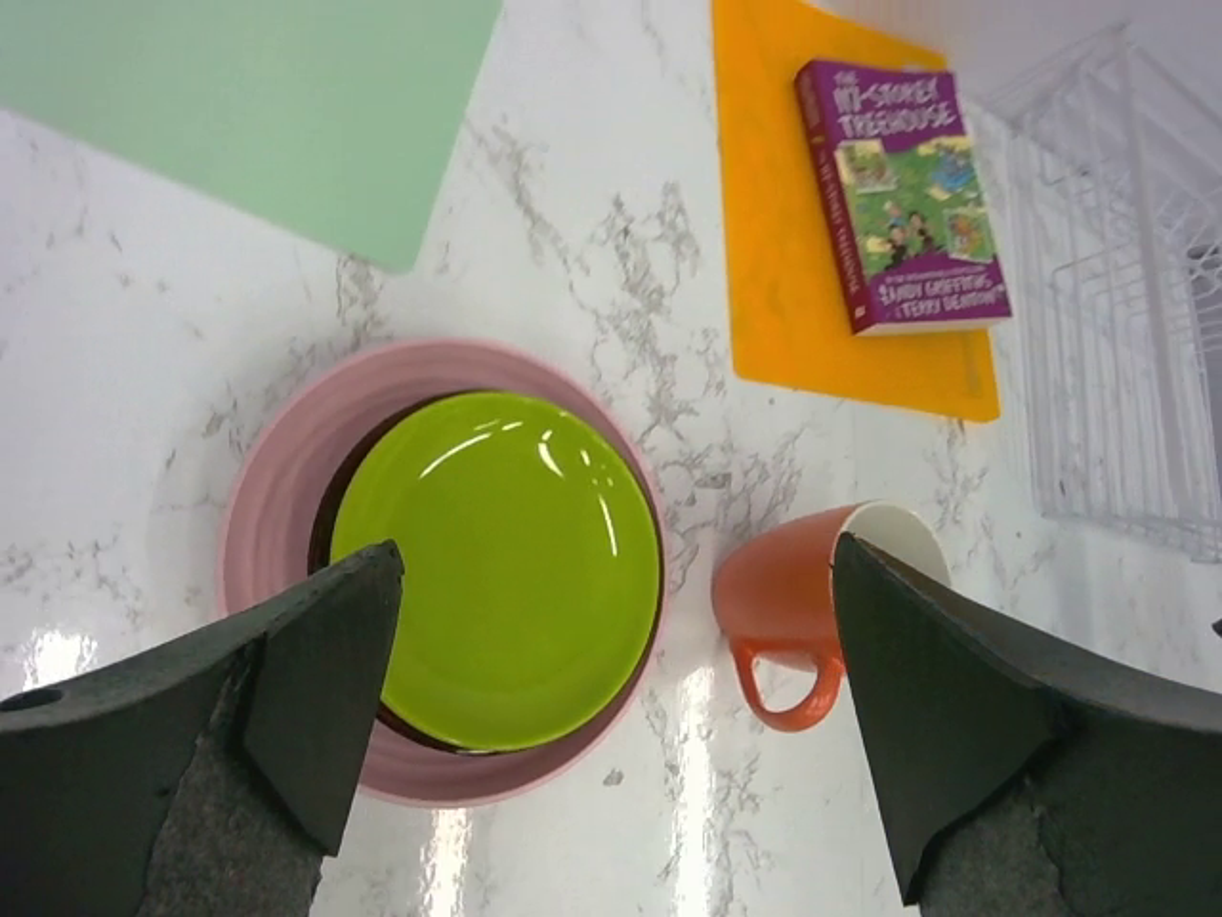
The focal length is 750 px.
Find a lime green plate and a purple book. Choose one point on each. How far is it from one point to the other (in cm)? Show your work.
Lime green plate: at (520, 520), depth ≈ 34.2 cm
Purple book: at (919, 268), depth ≈ 51.9 cm
Difference in the image plane ≈ 30.1 cm
Depth difference = 51.9 - 34.2 = 17.7 cm
Total distance = √(difference in the image plane² + depth difference²) = √(30.1² + 17.7²) = 34.9 cm
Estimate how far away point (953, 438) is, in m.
0.550
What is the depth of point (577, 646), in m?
0.339
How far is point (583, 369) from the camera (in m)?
0.402
